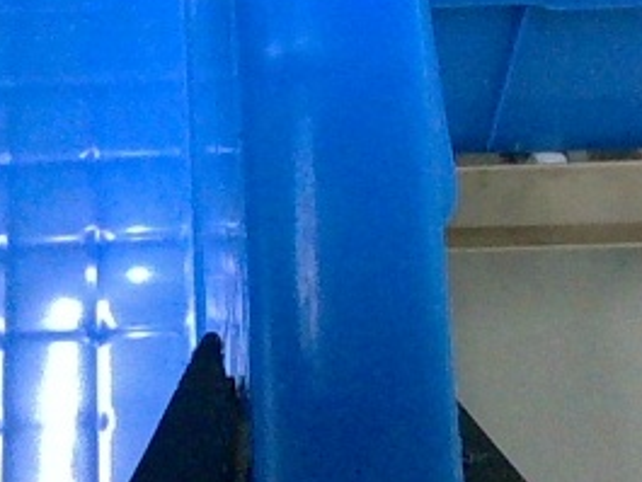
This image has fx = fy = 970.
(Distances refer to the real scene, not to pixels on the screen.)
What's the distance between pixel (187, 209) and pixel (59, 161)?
3.5 cm
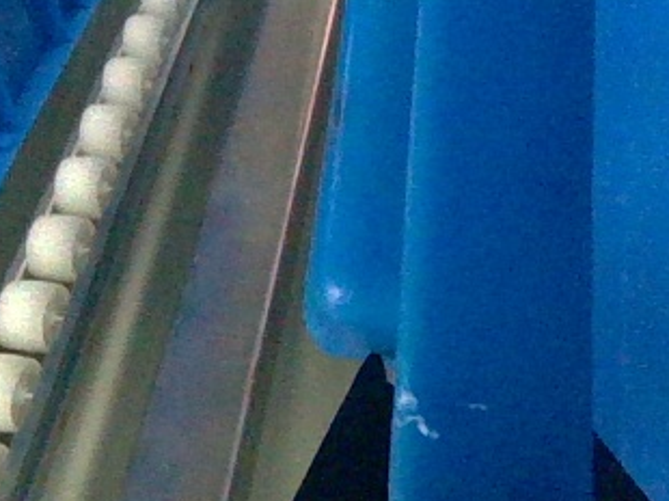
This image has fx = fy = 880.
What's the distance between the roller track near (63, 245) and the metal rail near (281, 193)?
10.5 cm
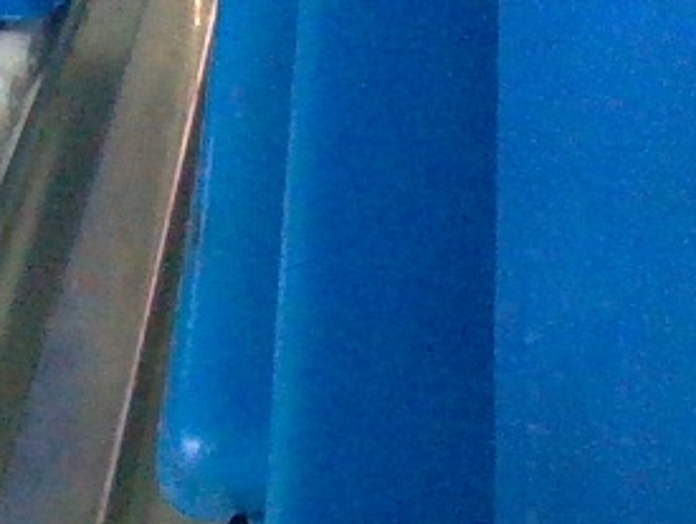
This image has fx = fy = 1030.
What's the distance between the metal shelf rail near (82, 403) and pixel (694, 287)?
18.8 cm
